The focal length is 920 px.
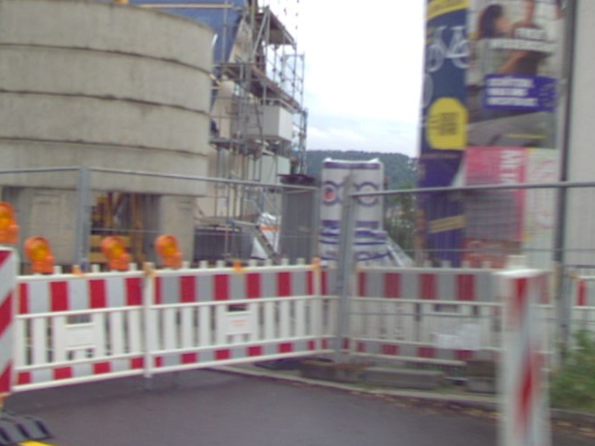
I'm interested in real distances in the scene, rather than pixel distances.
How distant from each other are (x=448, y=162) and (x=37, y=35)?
50.6 ft

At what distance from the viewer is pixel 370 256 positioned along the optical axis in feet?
53.4

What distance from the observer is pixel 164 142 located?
12224 millimetres

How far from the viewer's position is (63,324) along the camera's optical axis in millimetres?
7414

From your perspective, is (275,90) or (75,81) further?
(275,90)

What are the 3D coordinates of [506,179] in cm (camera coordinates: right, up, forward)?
(520, 108, 2348)

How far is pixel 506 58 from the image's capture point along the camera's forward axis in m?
23.9

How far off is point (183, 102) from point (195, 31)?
1.04 m

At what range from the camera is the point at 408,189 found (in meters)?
24.9

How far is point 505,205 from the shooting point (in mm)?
23551

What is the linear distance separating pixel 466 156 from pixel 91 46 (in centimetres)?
1509

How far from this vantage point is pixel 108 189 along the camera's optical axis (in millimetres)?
11654

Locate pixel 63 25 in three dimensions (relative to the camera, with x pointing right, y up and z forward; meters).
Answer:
(-2.97, 2.44, 11.41)

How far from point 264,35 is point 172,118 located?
14856 millimetres

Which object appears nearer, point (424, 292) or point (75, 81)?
point (424, 292)

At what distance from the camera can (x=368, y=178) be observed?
17030 millimetres

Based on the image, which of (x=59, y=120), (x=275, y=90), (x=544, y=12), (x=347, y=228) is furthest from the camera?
(x=275, y=90)

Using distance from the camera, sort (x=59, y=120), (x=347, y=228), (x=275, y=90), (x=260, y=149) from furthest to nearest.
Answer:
(x=275, y=90) > (x=260, y=149) > (x=347, y=228) > (x=59, y=120)

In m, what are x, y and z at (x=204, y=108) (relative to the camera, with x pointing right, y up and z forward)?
(-1.35, 1.60, 13.09)

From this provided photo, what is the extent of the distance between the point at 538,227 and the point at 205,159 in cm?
576

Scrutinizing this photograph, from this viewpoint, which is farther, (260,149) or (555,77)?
(260,149)

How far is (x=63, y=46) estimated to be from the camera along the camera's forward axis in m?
11.4

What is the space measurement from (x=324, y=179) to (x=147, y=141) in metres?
5.71
